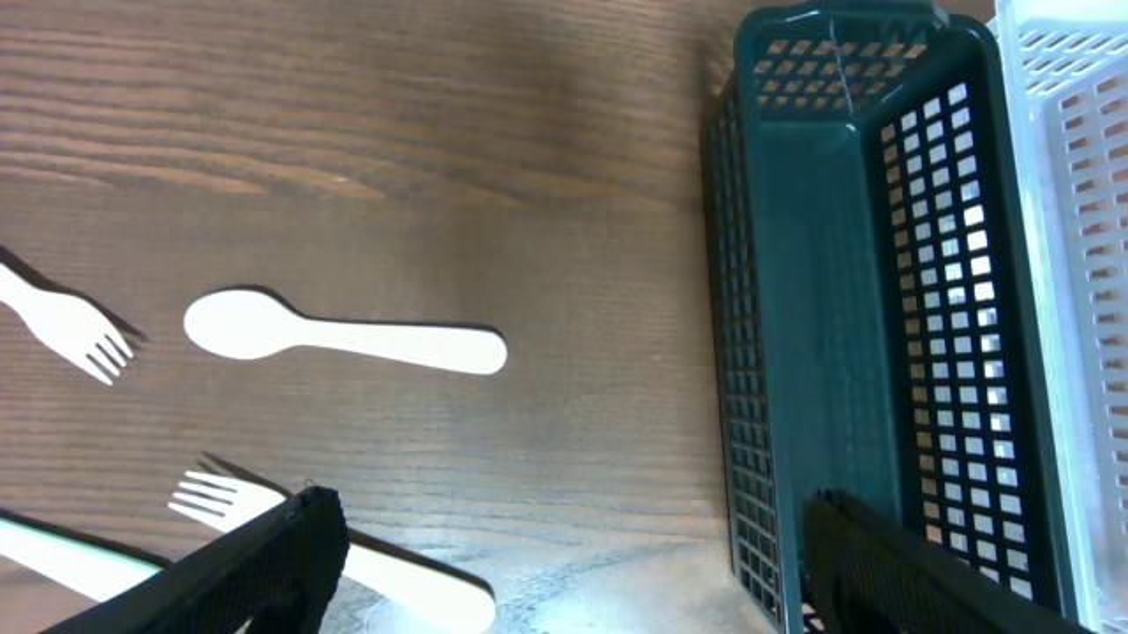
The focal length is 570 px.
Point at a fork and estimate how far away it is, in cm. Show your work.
Position in the image: (64, 319)
Opposite edges: (44, 343), (74, 296)
Size in pixels = sqrt((74 - 44)**2 + (343 - 296)**2) = 56 px
True size ~ 2.7 cm
Depth = focal length * true size / size in pixels = 570 * 2.7 / 56 = 27.5 cm
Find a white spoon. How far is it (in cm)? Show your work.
Position in the image: (240, 324)
Opposite edges: (185, 321), (503, 341)
Size in pixels = sqrt((503 - 185)**2 + (341 - 321)**2) = 319 px
True size ~ 15.9 cm
Depth = focal length * true size / size in pixels = 570 * 15.9 / 319 = 28.4 cm
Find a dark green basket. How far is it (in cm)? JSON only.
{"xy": [878, 358], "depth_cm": 32.8}
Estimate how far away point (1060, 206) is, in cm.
34.9
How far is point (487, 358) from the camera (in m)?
0.302
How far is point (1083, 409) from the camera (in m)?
0.340
